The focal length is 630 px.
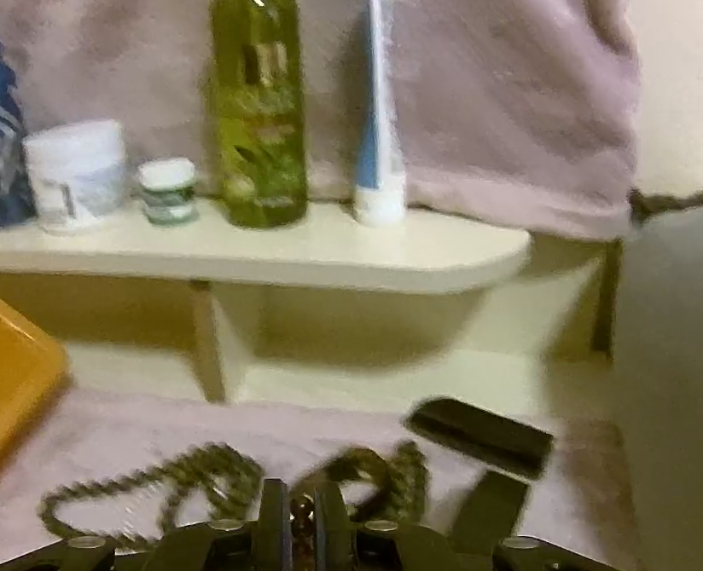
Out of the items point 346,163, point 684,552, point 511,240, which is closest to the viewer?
point 684,552

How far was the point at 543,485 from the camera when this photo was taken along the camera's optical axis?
0.29m

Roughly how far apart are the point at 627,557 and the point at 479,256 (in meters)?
0.16

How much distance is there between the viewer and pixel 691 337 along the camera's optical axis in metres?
0.24

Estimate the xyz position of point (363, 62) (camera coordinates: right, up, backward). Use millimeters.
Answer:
(8, 124, -340)

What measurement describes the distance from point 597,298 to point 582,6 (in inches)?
7.15

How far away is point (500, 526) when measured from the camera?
0.764 ft

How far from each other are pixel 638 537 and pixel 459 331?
194mm

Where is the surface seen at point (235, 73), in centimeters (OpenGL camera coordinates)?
(-5.8, 11.1, -31.5)

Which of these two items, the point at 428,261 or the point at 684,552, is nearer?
the point at 684,552

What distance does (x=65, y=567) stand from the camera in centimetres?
7.1

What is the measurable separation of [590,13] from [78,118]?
317 millimetres

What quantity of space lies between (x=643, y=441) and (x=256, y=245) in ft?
0.71

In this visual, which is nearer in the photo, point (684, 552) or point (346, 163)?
point (684, 552)

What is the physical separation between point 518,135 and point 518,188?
30 millimetres

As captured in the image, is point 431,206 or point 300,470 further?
point 431,206

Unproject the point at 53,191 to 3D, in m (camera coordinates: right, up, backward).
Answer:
(-0.174, 0.058, -0.344)

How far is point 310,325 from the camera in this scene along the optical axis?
433 millimetres

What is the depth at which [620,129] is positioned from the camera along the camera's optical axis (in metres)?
0.33

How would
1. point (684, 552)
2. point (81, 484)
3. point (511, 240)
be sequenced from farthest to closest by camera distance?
point (511, 240) > point (81, 484) > point (684, 552)

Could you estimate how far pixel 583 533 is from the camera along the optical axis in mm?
265

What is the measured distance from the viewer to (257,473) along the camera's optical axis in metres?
0.30

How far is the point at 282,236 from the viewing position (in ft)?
1.11
